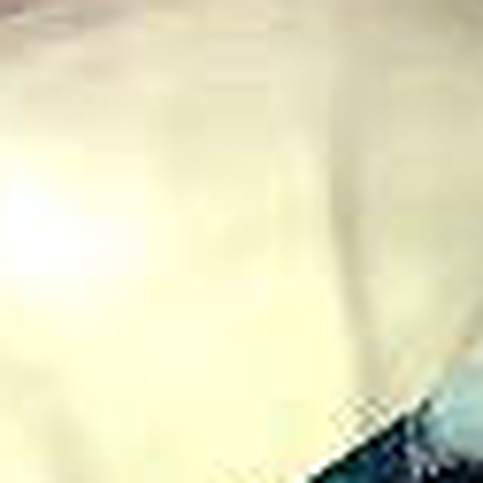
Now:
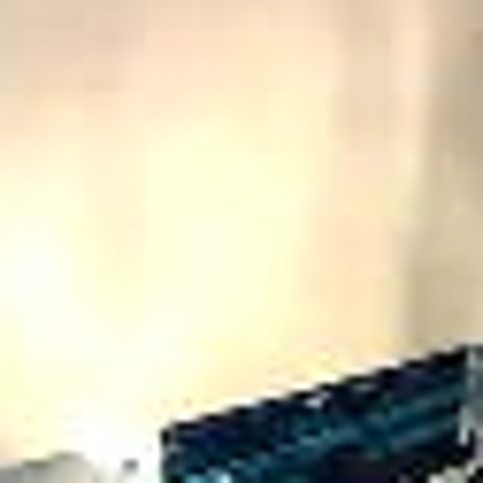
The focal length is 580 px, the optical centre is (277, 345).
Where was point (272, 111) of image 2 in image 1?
[70, 331]
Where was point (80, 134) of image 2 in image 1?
out of view
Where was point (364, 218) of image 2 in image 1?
[226, 377]
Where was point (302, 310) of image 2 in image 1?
out of view
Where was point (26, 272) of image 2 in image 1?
out of view
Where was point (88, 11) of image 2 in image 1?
out of view
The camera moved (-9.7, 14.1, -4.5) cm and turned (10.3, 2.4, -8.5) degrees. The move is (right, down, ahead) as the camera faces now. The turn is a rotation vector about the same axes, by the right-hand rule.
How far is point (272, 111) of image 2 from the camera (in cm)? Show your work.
In image 1: (70, 331)
Lens distortion: too large to triangulate
Estimated depth ≈ 28.0 cm
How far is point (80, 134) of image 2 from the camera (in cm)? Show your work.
In image 1: out of view, so can't triangulate
Estimated depth ≈ 22.4 cm
